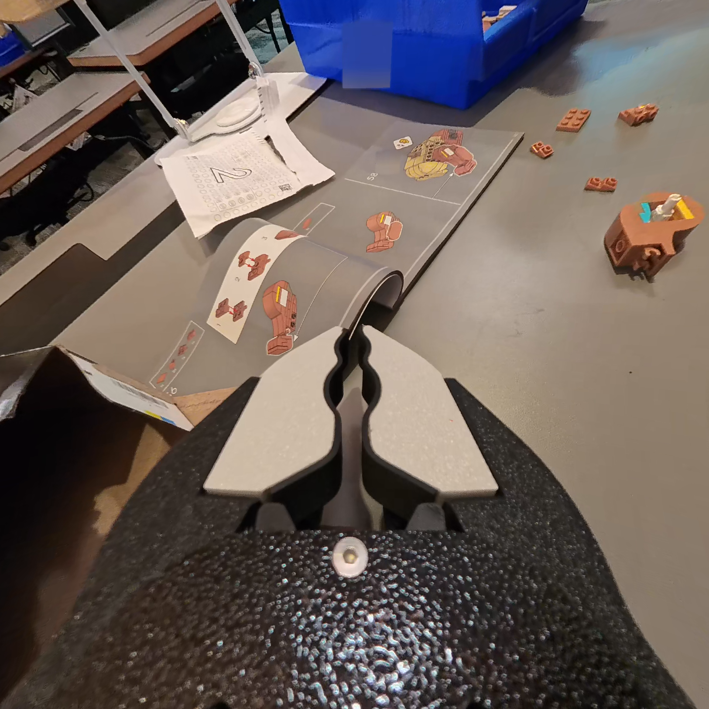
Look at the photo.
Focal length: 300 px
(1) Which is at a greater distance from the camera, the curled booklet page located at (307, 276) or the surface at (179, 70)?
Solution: The surface at (179, 70)
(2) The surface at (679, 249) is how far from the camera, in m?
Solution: 0.168 metres
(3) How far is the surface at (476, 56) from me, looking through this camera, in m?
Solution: 0.240 metres
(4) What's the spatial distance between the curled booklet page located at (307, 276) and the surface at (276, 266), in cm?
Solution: 2.6 centimetres
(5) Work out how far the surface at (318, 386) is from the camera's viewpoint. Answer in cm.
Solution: 9.1 centimetres
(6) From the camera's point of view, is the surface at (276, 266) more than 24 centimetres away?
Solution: No
